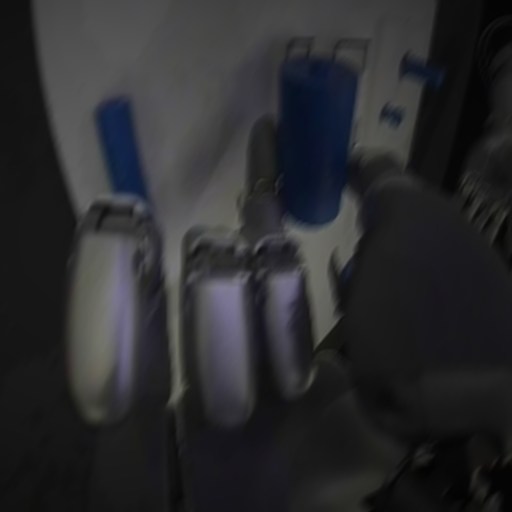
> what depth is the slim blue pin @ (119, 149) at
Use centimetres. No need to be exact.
9 centimetres
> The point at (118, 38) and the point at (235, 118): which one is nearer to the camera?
the point at (118, 38)
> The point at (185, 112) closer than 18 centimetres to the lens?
yes
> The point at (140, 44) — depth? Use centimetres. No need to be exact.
9 centimetres
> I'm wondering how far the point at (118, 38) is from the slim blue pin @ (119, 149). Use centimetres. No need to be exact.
4 centimetres
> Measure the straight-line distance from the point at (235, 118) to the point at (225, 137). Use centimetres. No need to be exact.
1 centimetre
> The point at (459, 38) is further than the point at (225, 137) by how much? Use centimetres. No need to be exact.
18 centimetres
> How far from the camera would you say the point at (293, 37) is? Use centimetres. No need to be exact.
13 centimetres
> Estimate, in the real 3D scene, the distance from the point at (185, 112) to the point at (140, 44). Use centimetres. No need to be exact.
3 centimetres
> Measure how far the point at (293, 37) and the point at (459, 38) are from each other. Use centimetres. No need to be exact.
44 centimetres
